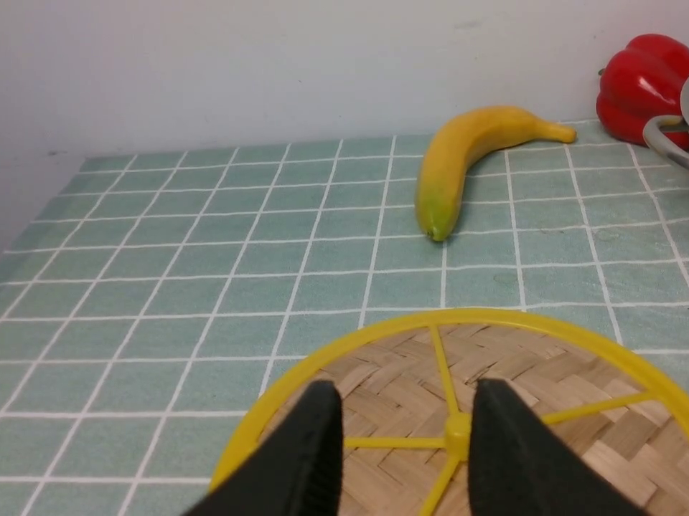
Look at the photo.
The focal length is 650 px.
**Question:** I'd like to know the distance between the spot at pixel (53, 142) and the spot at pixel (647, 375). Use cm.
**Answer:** I get 49.5 centimeters.

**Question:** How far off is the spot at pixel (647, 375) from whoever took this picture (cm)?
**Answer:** Depth: 28.2 centimeters.

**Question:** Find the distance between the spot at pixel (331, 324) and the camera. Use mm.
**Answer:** The spot at pixel (331, 324) sits about 357 millimeters away.

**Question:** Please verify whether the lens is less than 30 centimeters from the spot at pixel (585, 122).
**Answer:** no

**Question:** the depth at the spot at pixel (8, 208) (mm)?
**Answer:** Looks like 610 millimeters.

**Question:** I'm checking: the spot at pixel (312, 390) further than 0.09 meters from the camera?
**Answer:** yes

